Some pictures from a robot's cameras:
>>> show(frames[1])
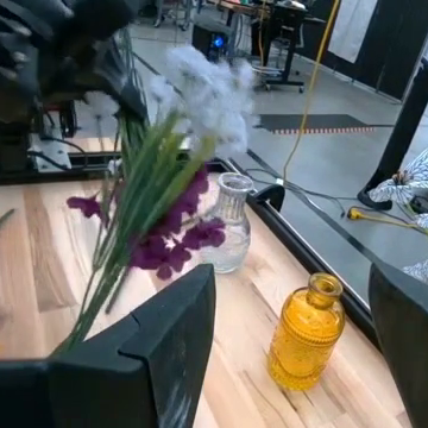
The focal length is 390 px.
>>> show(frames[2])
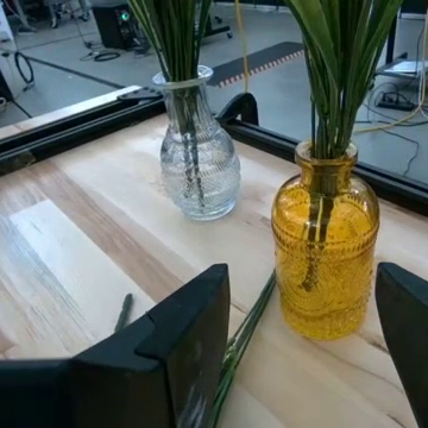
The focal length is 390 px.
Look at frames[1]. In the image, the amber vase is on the right.
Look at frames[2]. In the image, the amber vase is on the right.
